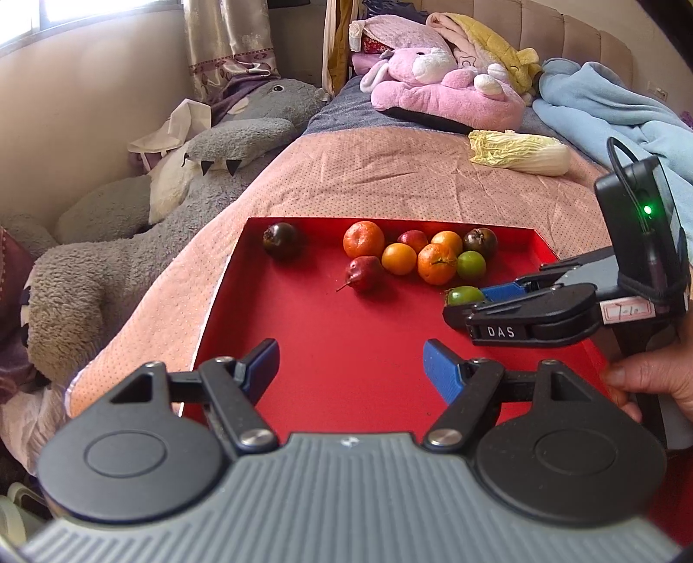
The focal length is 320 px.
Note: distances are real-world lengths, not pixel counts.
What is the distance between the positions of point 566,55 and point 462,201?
6.496ft

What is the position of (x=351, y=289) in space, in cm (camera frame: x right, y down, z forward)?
(0.0, 2.1, 29.5)

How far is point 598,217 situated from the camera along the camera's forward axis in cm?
42.7

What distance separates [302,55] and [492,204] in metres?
1.630

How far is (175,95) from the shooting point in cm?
115.0

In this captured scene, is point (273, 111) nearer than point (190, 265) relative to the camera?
No

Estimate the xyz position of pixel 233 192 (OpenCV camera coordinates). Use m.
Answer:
(-0.315, -0.199, 0.802)

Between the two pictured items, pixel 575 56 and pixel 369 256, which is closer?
pixel 369 256

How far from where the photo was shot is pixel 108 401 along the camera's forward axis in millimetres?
63

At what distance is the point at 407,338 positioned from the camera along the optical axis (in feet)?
0.836

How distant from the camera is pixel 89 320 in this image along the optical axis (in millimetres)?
445

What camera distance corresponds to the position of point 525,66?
3.263 feet

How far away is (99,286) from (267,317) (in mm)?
515

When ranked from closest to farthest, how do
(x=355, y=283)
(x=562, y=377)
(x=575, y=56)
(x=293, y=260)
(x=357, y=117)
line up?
(x=562, y=377), (x=355, y=283), (x=293, y=260), (x=357, y=117), (x=575, y=56)

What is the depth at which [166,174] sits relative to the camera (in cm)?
83.7

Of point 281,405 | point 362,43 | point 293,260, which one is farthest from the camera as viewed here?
point 362,43

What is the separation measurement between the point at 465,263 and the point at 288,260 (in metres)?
0.174

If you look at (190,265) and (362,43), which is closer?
(190,265)

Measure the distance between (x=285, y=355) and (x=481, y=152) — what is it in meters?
0.507

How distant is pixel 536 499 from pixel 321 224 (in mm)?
310

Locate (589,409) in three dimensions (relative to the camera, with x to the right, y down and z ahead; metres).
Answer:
(0.057, 0.034, 0.056)

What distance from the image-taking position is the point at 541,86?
1.014m

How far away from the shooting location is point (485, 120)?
581 millimetres
